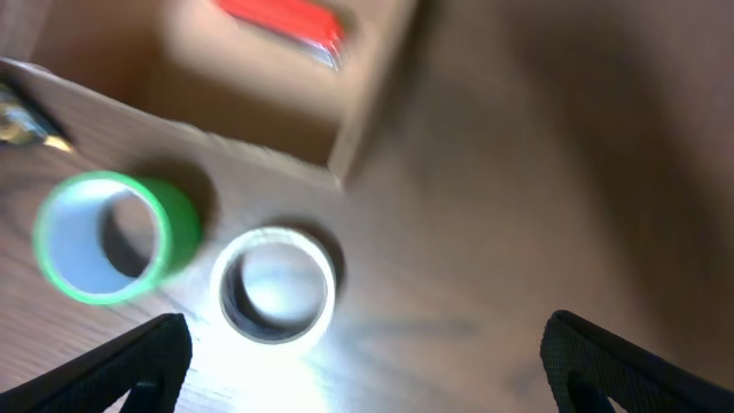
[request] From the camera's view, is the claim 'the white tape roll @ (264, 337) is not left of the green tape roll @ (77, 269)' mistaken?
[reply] no
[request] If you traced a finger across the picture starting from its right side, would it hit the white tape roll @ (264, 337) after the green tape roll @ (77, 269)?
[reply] no
